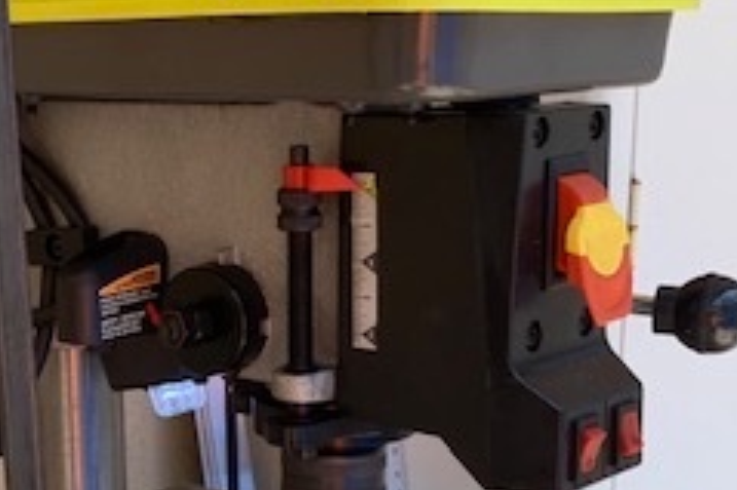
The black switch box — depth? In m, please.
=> Roughly 0.934 meters.
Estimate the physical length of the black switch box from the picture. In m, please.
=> Roughly 0.160 meters.
